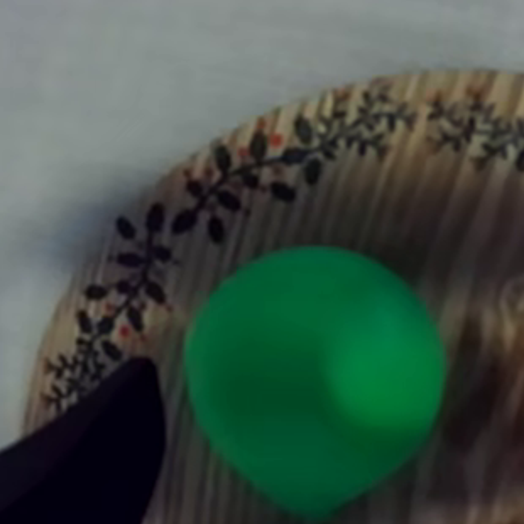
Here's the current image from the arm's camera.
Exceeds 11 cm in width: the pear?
No

